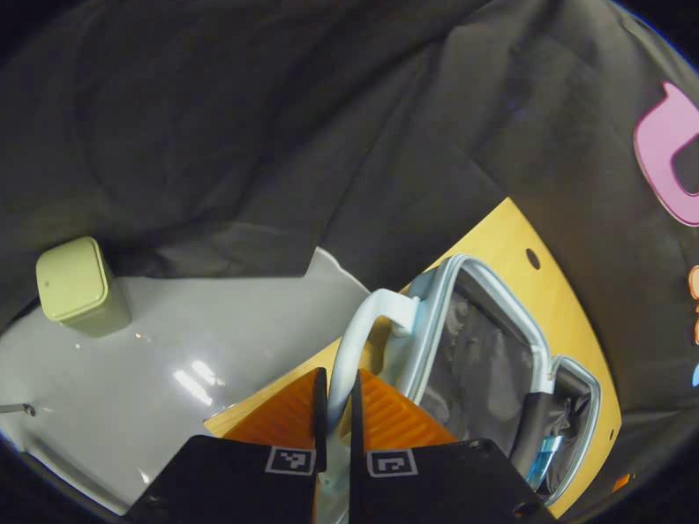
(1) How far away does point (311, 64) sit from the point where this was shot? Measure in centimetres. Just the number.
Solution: 35.6
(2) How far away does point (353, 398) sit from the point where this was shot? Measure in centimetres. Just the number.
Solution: 11.1
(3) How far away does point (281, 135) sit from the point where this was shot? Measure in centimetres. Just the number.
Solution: 50.2
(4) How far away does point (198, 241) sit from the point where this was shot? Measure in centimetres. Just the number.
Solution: 66.5
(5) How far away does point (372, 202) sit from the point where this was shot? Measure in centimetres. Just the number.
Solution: 82.7
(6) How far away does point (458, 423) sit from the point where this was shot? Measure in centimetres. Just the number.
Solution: 19.7
